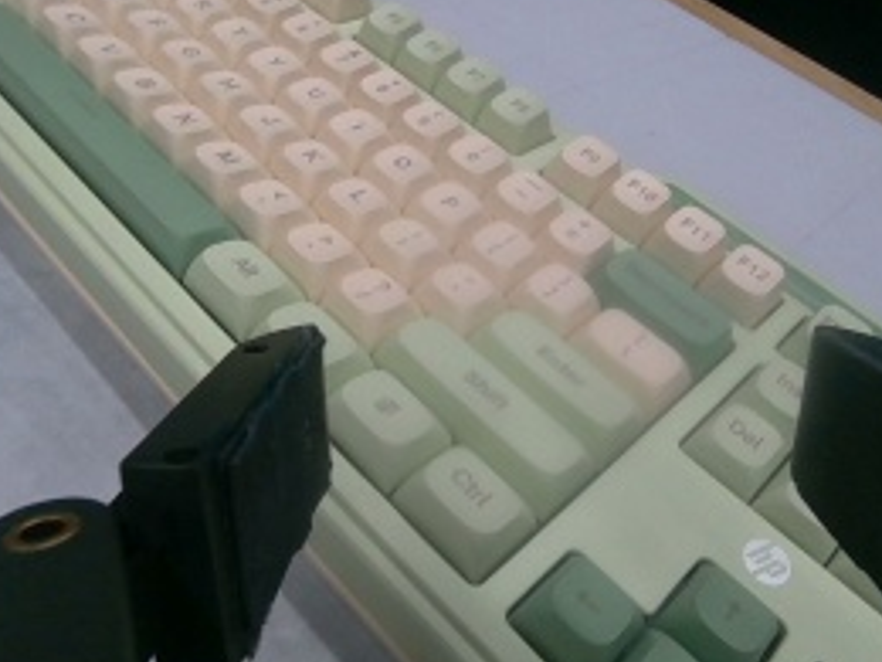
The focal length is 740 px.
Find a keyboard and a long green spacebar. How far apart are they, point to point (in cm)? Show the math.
Keyboard: pixel (273, 164), depth ≈ 19.1 cm
Long green spacebar: pixel (123, 168), depth ≈ 17.3 cm
Difference across the image ≈ 3.0 cm
Depth difference = 19.1 - 17.3 = 1.8 cm
Straight-line distance = √(difference across the image² + depth difference²) = √(3.0² + 1.8²) = 3.5 cm
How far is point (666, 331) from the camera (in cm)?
17.7
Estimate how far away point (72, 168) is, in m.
0.181
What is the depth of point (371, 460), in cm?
14.1
